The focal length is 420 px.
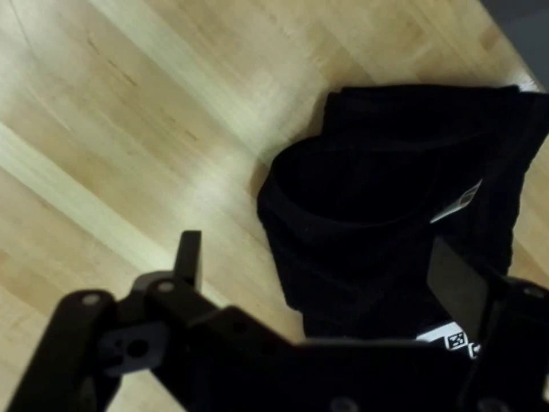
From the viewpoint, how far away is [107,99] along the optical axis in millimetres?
300

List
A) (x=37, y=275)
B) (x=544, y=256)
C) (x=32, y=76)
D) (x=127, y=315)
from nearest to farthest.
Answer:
(x=127, y=315), (x=32, y=76), (x=37, y=275), (x=544, y=256)

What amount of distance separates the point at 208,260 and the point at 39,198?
14.1 centimetres

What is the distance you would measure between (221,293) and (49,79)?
21.5cm

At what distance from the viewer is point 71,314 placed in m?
0.097

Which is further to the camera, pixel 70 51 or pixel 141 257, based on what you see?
pixel 141 257

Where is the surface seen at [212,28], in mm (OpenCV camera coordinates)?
(-45, -128, 302)

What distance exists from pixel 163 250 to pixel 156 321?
24.4 centimetres

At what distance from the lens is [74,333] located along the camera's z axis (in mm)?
91

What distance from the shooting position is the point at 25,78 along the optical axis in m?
0.285

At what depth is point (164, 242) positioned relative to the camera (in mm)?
340

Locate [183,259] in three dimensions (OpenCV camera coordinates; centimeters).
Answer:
(-2.9, 1.7, 13.1)

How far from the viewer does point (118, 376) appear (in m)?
0.110

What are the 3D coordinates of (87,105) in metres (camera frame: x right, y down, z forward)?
(-0.137, -0.074, 0.298)

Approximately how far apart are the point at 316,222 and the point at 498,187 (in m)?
0.173

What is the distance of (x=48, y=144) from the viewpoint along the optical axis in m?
0.300

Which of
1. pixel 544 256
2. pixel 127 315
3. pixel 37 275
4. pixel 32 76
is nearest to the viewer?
pixel 127 315

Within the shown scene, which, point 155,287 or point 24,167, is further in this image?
point 24,167

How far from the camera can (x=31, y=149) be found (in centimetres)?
29.9

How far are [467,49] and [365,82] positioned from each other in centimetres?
8.7

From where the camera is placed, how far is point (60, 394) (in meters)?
0.075

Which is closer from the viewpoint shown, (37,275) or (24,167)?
(24,167)

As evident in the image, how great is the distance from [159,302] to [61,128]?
245mm
